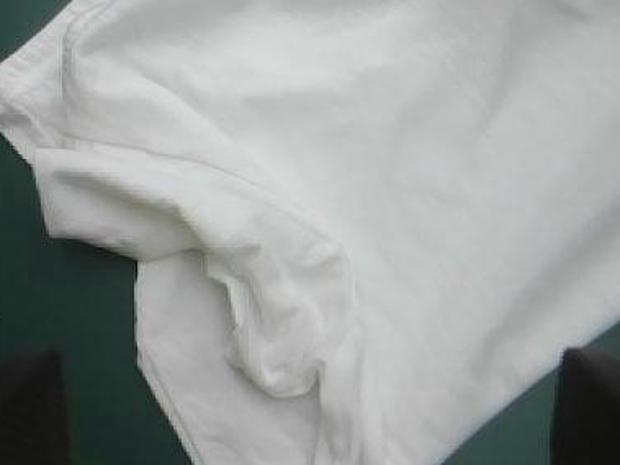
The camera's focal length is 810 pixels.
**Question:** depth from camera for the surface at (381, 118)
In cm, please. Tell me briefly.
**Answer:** About 39.7 centimetres from the camera.

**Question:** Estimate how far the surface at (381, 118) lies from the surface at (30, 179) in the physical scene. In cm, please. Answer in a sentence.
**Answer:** I get 17.3 centimetres.

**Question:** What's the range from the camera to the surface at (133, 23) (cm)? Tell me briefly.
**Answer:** Roughly 38.6 centimetres from the viewpoint.

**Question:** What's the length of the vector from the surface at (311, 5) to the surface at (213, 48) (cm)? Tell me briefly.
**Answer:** Somewhere around 5.5 centimetres.

